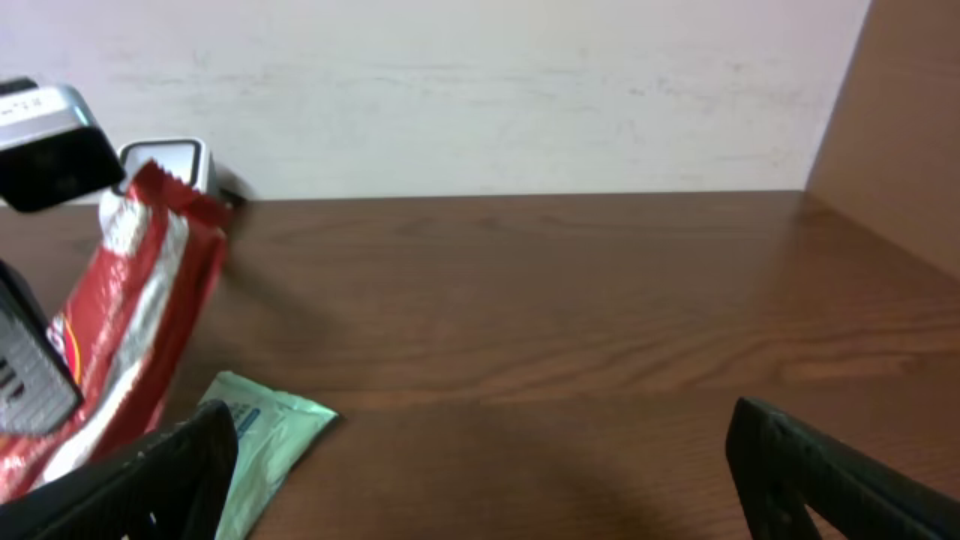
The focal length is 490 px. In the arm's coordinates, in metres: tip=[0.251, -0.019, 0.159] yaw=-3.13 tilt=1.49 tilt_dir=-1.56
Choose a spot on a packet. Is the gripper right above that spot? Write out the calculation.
Packet: at (278, 419)
Going straight down, the gripper lands: below the image
Error right in the image: about -0.115 m
Error up in the image: about 0.138 m
Image right, in the arm's axes = (cos(yaw), sin(yaw)) = (cos(-3.13), sin(-3.13)) = (-1.000, -0.012)
Image up, in the arm's axes = (-sin(yaw), cos(yaw)) = (0.012, -1.000)
Move = error right * image right + error up * image up = -0.115 * (-1.000, -0.012) + 0.138 * (0.012, -1.000) = (0.117, -0.137) m
Target = tip + move = (0.251, -0.019) + (0.117, -0.137) = (0.368, -0.156) m
Length of the move = sqrt(0.117^2 + (-0.137)^2) = 0.180 m
Lined up (within 0.02 m)? 0.180 >= 0.02, so no
